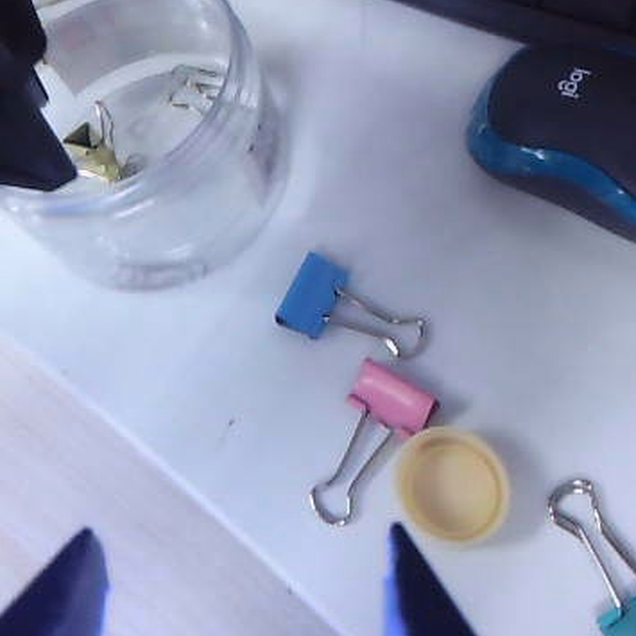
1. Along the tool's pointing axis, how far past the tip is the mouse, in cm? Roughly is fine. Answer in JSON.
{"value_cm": 16}
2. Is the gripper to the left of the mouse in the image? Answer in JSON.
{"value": true}
